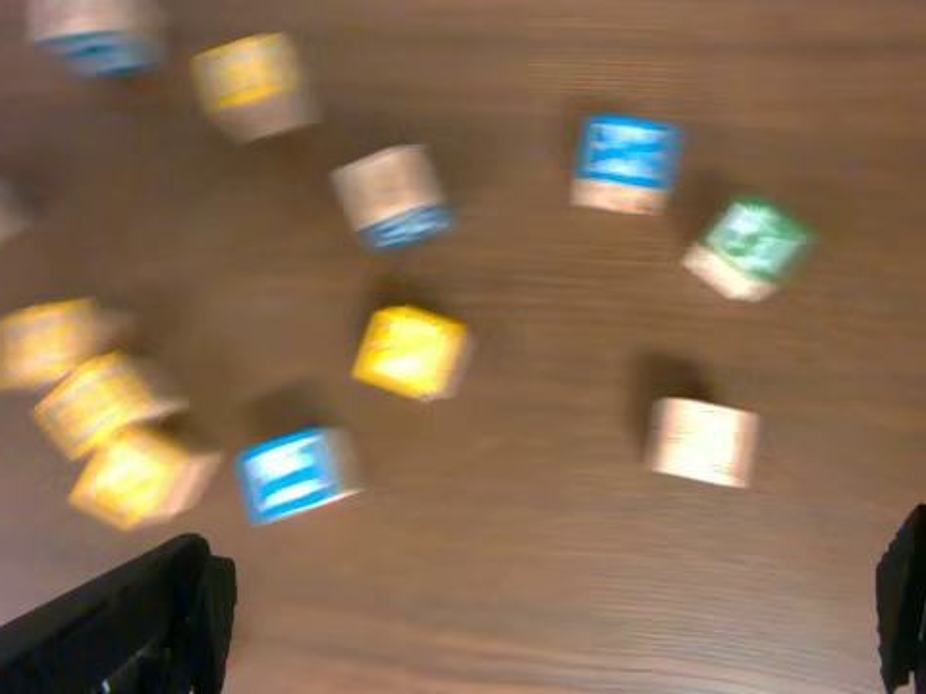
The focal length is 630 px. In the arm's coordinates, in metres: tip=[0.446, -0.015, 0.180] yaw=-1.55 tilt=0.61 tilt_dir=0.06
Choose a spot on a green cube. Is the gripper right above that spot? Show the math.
Green cube: pixel (749, 249)
Going straight down, the gripper lands at: (536, 497)
Gap right in the picture: about 0.090 m
Gap up in the picture: about 0.105 m
Picture right, in the arm's axes = (cos(yaw), sin(yaw)) = (cos(-1.55), sin(-1.55)) = (0.021, -1.000)
Picture up, in the arm's axes = (-sin(yaw), cos(yaw)) = (1.000, 0.021)
Move = gap right * picture right + gap up * picture up = 0.090 * (0.021, -1.000) + 0.105 * (1.000, 0.021) = (0.107, -0.088) m
New position = tip + move = (0.446, -0.015) + (0.107, -0.088) = (0.553, -0.103) m
Distance to move = sqrt(0.107^2 + (-0.088)^2) = 0.139 m
Lined up (within 0.02 m)? 0.139 >= 0.02, so no
